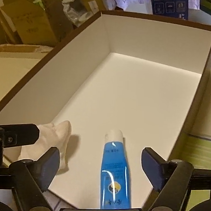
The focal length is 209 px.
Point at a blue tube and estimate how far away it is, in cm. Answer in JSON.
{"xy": [114, 168], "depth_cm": 29.1}
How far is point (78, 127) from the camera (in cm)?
37.6
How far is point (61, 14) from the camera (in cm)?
113.8
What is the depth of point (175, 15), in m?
0.453
